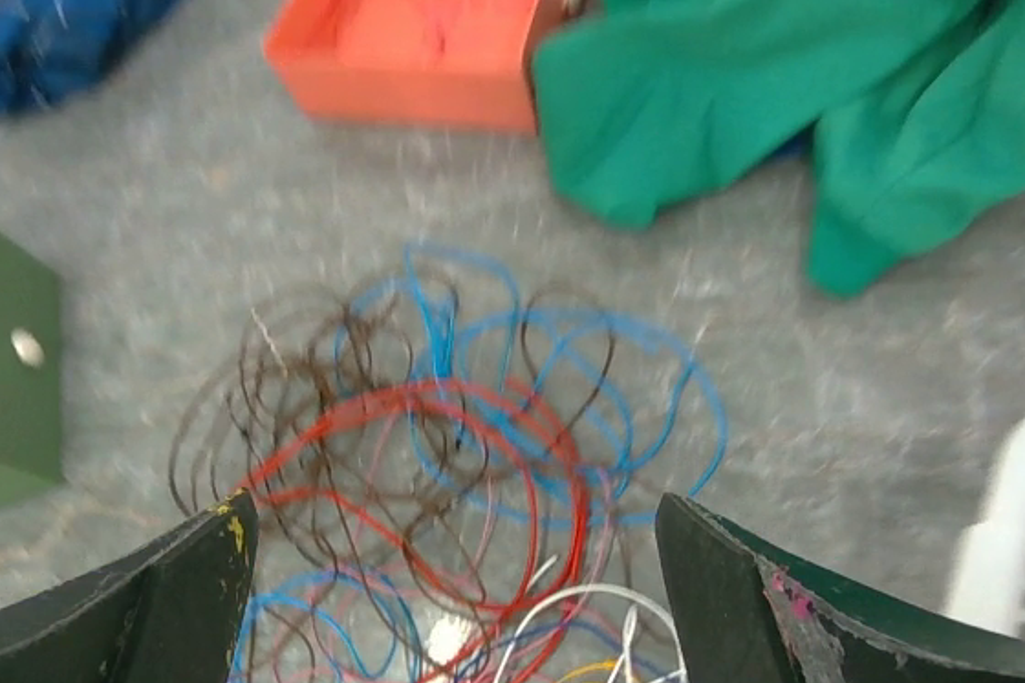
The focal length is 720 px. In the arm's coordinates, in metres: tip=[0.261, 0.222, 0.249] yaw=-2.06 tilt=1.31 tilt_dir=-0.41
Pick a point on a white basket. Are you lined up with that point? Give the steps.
White basket: at (1003, 577)
Where the gripper would land if lowered vertically: (592, 644)
Error right in the picture ≈ 0.145 m
Error up in the picture ≈ 0.002 m
Picture right, in the arm's axes = (cos(yaw), sin(yaw)) = (cos(-2.06), sin(-2.06)) = (-0.470, -0.883)
Picture up, in the arm's axes = (-sin(yaw), cos(yaw)) = (0.883, -0.470)
Move = error right × picture right + error up × picture up = 0.145 × (-0.470, -0.883) + 0.002 × (0.883, -0.470) = (-0.066, -0.129) m
Target = tip + move = (0.261, 0.222) + (-0.066, -0.129) = (0.195, 0.093) m
Distance to move = √((-0.066)² + (-0.129)²) = 0.145 m
Lined up (within 0.02 m)? 0.145 ≥ 0.02, so no
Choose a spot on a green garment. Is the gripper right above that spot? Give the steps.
Green garment: at (950, 138)
Where the gripper would land if lowered vertically: (592, 644)
Error right in the picture ≈ 0.195 m
Error up in the picture ≈ 0.213 m
Picture right, in the arm's axes = (cos(yaw), sin(yaw)) = (cos(-2.06), sin(-2.06)) = (-0.470, -0.883)
Picture up, in the arm's axes = (-sin(yaw), cos(yaw)) = (0.883, -0.470)
Move = error right × picture right + error up × picture up = 0.195 × (-0.470, -0.883) + 0.213 × (0.883, -0.470) = (0.096, -0.272) m
Target = tip + move = (0.261, 0.222) + (0.096, -0.272) = (0.357, -0.050) m
Distance to move = √(0.096² + (-0.272)²) = 0.288 m
Lined up (within 0.02 m)? 0.288 ≥ 0.02, so no
